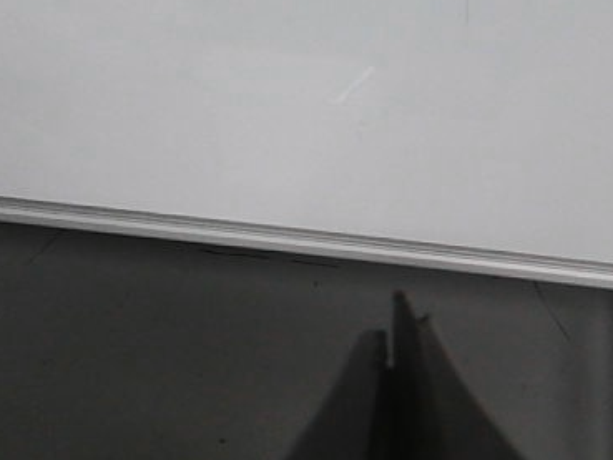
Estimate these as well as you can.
Distance of pixel column 231, row 279 from the lens? I need it in cm. Answer in JSON.
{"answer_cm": 119.1}
Tell me the distance from the camera to pixel column 321, row 7. I need it in cm. Answer in JSON.
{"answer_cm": 38.3}
Compute the depth of pixel column 281, row 185 in camera coordinates. I need it in cm. Answer in JSON.
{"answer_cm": 45.5}
What is the distance between the camera and pixel column 550, row 113? I need it in cm. Answer in JSON.
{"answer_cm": 39.3}
What's the distance to pixel column 465, row 289 from the camera position? I need it in cm. Answer in JSON.
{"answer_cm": 115.7}
